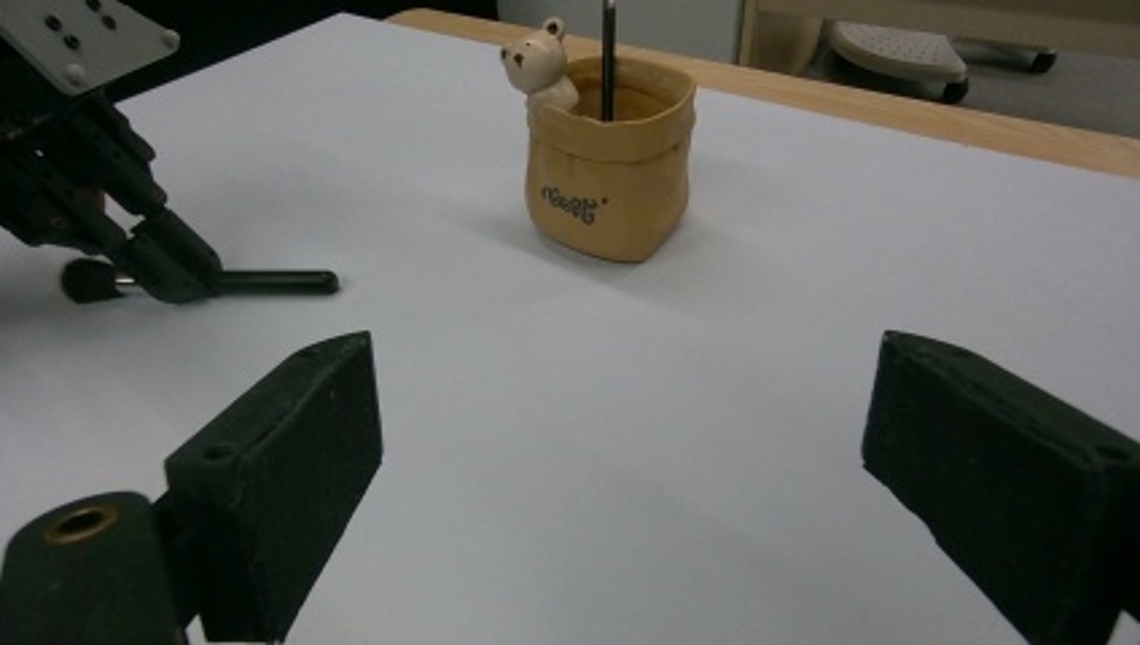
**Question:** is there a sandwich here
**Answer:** No

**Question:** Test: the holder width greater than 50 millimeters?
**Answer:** Yes

